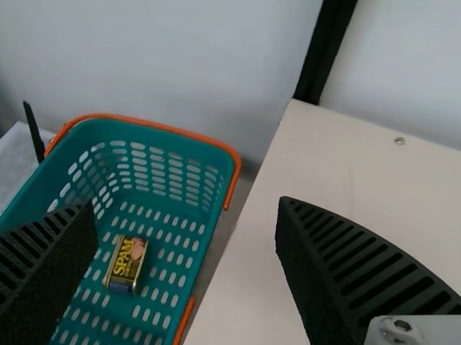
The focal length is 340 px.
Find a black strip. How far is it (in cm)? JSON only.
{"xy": [309, 81], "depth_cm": 49.6}
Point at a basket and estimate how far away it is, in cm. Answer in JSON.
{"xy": [159, 181], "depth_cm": 63.9}
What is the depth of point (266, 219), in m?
0.41
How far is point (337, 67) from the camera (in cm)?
50.7
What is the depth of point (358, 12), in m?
0.44
